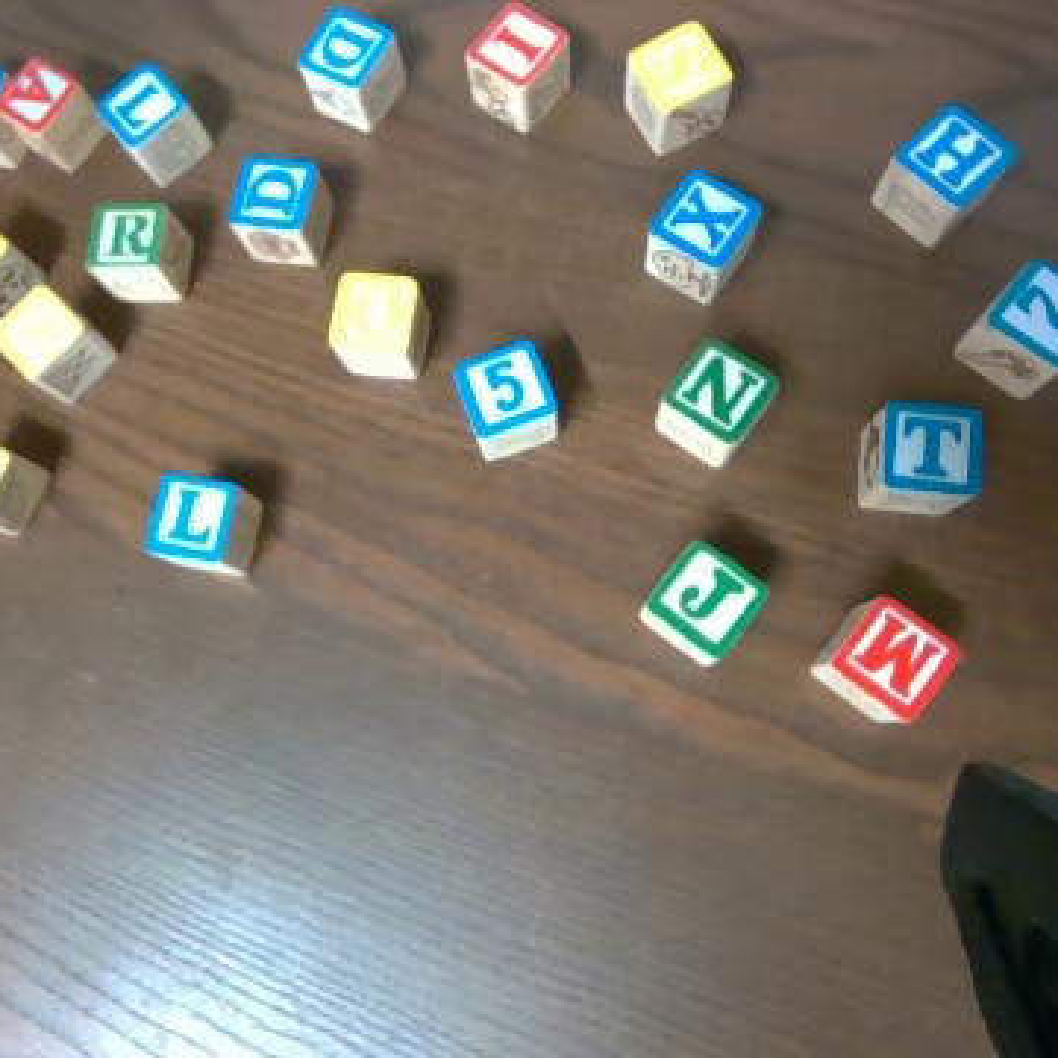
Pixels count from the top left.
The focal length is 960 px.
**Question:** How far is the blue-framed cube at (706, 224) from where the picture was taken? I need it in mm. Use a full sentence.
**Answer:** Relative to the camera, the blue-framed cube at (706, 224) sits at a depth of 341 mm.

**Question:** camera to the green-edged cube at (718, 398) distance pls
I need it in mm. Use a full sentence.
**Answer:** The green-edged cube at (718, 398) sits 327 mm from the camera.

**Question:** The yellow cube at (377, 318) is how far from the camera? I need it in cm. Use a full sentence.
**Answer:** From the viewpoint of this photo, the yellow cube at (377, 318) is 35.4 cm away.

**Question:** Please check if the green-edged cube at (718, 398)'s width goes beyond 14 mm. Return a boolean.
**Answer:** True

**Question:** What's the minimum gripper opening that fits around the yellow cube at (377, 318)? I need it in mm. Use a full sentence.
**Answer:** The physical width of the yellow cube at (377, 318) comes out to 36 mm.

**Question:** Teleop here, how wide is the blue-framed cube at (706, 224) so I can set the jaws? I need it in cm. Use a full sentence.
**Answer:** The blue-framed cube at (706, 224) has a width of 3.4 cm.

